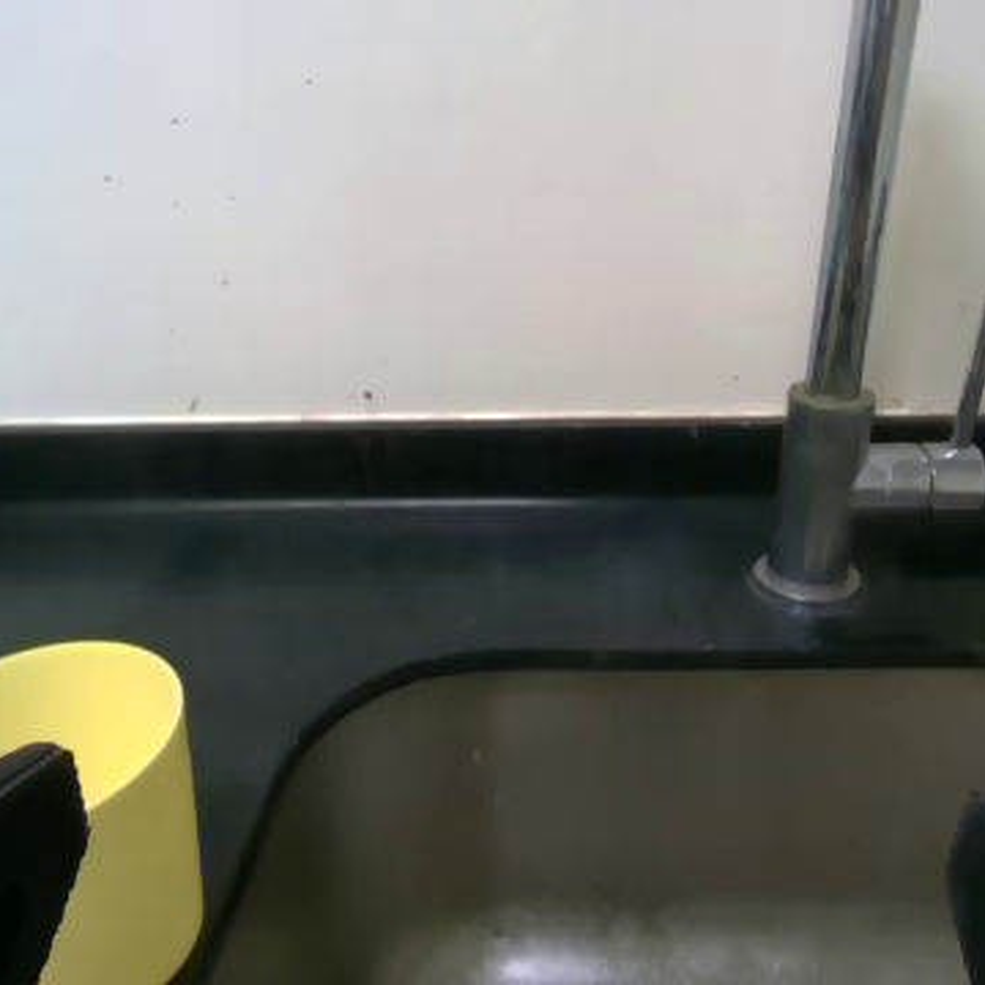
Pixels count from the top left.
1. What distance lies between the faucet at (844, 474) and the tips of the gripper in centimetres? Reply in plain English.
It's 35.2 centimeters.
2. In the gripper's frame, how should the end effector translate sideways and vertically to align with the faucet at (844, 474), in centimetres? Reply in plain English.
It's 14.6 centimeters right and 11.2 centimeters down in the gripper's frame.
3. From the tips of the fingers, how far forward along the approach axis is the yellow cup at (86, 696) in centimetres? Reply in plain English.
About 13.1 centimeters, forward only.
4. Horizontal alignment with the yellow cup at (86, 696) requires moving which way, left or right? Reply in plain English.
left
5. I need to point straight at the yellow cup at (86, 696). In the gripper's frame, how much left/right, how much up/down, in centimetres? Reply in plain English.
Move 13.0 centimeters left and 10.3 centimeters down.
